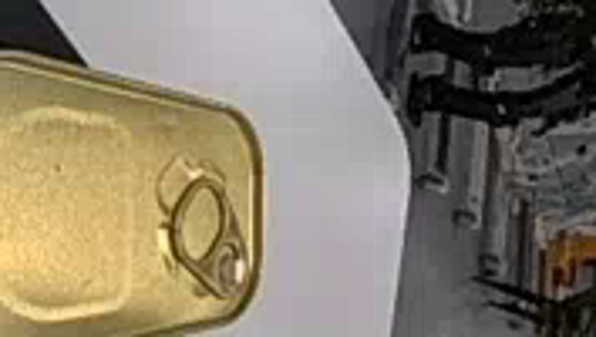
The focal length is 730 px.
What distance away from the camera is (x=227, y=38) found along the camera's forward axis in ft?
1.079

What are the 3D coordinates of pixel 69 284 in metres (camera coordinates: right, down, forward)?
(-0.043, 0.022, 0.142)

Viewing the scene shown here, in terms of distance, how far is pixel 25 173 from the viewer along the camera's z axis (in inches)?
5.37

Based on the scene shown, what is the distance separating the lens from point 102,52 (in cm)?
25.7

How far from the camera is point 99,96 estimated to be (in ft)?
0.491

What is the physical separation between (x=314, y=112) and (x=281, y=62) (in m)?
0.044

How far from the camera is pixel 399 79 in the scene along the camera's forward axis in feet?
8.329

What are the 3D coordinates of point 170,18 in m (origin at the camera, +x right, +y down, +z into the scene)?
(-0.048, -0.057, 0.292)

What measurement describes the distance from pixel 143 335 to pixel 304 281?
22.8cm

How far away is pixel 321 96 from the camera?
419mm

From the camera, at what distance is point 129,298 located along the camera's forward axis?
15.4cm

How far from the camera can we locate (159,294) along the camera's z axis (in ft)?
0.525

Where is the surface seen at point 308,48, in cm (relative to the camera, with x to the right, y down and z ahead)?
(0.7, -6.5, 40.4)

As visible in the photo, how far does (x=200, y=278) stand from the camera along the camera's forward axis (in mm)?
168
